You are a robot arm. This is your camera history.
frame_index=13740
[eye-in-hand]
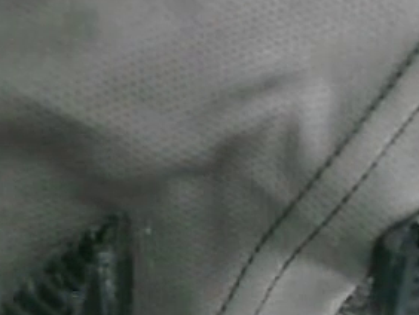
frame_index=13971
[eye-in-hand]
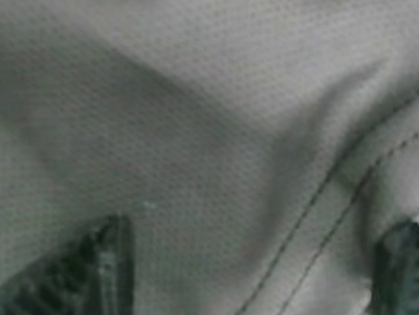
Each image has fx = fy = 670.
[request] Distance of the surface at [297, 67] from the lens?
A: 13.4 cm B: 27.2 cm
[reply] A: 13.4 cm
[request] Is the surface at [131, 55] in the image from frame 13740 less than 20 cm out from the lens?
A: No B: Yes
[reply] B: Yes
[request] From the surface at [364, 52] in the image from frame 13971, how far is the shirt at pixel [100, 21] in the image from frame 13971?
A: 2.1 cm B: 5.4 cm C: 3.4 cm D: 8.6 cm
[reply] B: 5.4 cm
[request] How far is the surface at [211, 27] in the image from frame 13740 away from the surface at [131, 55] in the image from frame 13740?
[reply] 1.7 cm
